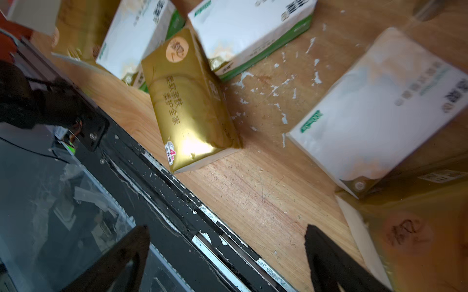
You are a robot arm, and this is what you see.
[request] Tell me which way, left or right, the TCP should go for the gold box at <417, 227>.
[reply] Right
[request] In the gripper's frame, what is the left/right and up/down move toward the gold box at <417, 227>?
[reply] 148mm right, 26mm down
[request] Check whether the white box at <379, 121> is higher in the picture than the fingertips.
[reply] Yes
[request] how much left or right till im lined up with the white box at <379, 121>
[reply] 138mm right
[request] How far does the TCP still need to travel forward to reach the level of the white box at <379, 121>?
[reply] 82mm
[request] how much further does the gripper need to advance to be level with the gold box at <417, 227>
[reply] 26mm
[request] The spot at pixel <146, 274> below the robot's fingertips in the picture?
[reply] Yes
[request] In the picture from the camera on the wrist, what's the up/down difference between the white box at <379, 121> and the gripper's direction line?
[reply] 37mm up
